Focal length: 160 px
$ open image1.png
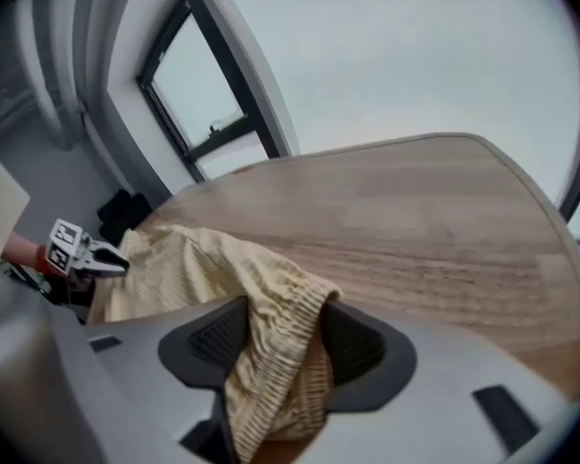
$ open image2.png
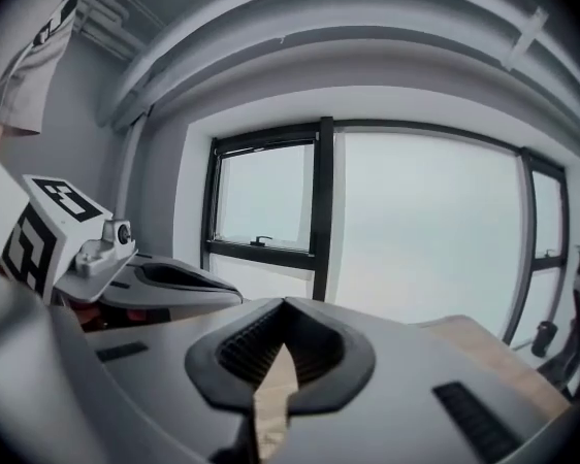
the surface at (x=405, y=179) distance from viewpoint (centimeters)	80.2
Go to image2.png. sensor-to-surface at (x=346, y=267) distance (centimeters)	93.9
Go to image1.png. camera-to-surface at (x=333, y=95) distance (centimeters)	50.3
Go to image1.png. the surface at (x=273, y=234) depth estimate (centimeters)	20.2
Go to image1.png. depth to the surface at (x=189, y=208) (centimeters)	45.6
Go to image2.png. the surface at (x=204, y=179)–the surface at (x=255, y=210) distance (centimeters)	50.2
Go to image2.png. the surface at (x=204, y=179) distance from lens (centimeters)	110.3
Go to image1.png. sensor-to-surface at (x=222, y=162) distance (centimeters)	105.1
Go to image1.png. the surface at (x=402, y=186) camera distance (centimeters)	17.4
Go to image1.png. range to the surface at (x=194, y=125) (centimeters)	91.4
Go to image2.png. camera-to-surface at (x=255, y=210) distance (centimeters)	111.9
